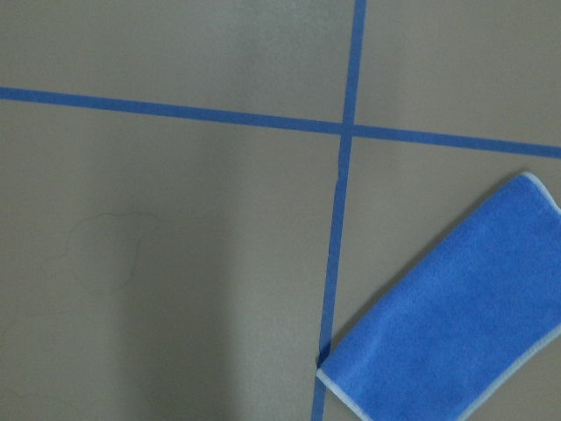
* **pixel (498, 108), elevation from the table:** 0 centimetres
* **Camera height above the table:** 35 centimetres
